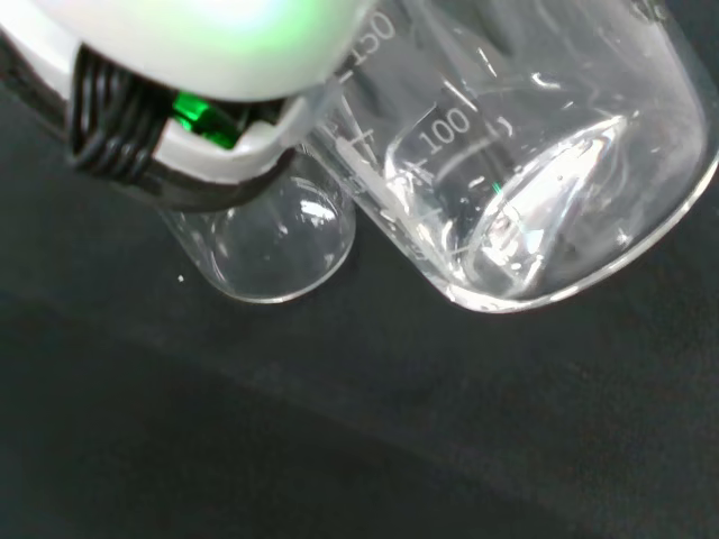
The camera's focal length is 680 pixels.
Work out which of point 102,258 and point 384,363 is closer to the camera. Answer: Point 384,363, it seems.
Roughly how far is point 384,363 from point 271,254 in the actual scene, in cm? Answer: Looks like 6.4 cm.
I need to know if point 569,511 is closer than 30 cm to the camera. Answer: Yep.
